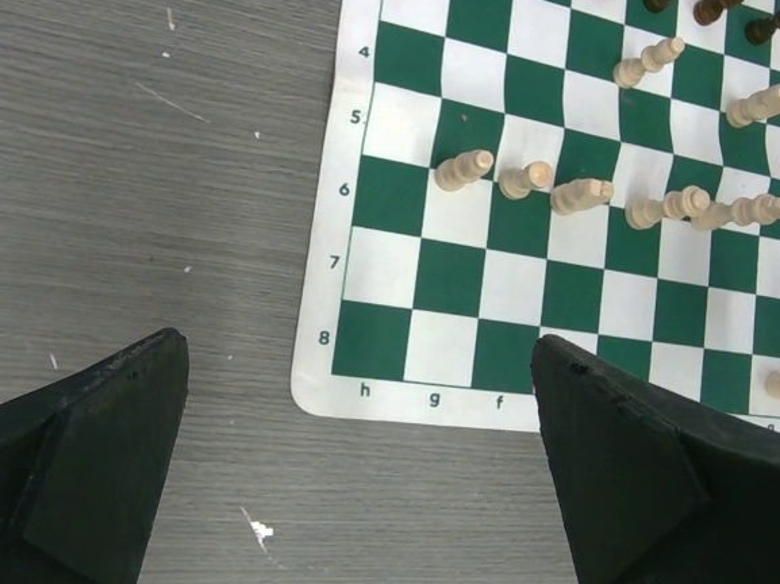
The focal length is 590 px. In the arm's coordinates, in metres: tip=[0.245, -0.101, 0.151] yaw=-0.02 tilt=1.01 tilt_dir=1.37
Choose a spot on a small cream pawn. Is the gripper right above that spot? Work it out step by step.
Small cream pawn: pixel (525, 179)
Spot straight below the gripper: (279, 345)
Gap right in the picture ≈ 0.115 m
Gap up in the picture ≈ 0.082 m
Picture right, in the arm's axes = (cos(yaw), sin(yaw)) = (cos(-0.02), sin(-0.02)) = (1.000, -0.020)
Picture up, in the arm's axes = (-sin(yaw), cos(yaw)) = (0.020, 1.000)
Move = gap right · picture right + gap up · picture up = 0.115 · (1.000, -0.020) + 0.082 · (0.020, 1.000) = (0.117, 0.080) m
New position = tip + move = (0.245, -0.101) + (0.117, 0.080) = (0.362, -0.021) m
Length of the move = √(0.117² + 0.080²) = 0.142 m
Lined up (within 0.02 m)? 0.142 ≥ 0.02, so no
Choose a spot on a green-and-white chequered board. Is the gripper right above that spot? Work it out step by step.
Green-and-white chequered board: pixel (457, 273)
Spot straight below the gripper: (279, 345)
Gap right in the picture ≈ 0.091 m
Gap up in the picture ≈ 0.037 m
Picture right, in the arm's axes = (cos(yaw), sin(yaw)) = (cos(-0.02), sin(-0.02)) = (1.000, -0.020)
Picture up, in the arm's axes = (-sin(yaw), cos(yaw)) = (0.020, 1.000)
Move = gap right · picture right + gap up · picture up = 0.091 · (1.000, -0.020) + 0.037 · (0.020, 1.000) = (0.092, 0.035) m
New position = tip + move = (0.245, -0.101) + (0.092, 0.035) = (0.337, -0.066) m
Length of the move = √(0.092² + 0.035²) = 0.098 m
Lined up (within 0.02 m)? 0.098 ≥ 0.02, so no
